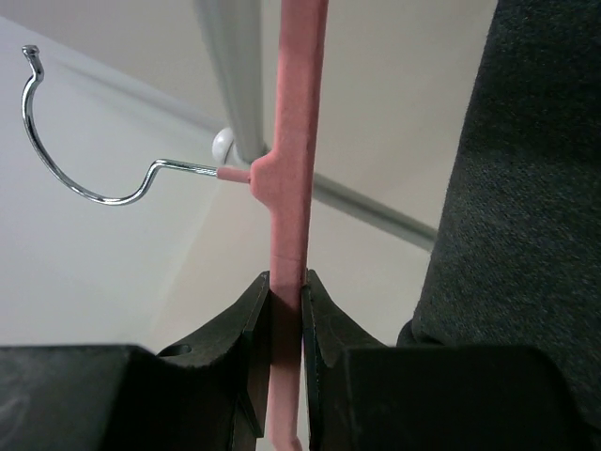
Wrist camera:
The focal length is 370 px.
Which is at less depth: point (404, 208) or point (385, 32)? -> It's point (385, 32).
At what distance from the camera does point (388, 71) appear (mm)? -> Close to 447 mm.
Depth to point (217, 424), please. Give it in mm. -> I'd estimate 60 mm.
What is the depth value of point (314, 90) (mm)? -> Looks like 96 mm.
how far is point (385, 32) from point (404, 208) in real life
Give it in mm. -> My estimate is 553 mm.
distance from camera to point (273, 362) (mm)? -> The depth is 126 mm.
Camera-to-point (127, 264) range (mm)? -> Around 818 mm.
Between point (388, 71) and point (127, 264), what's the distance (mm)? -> They're about 673 mm apart.
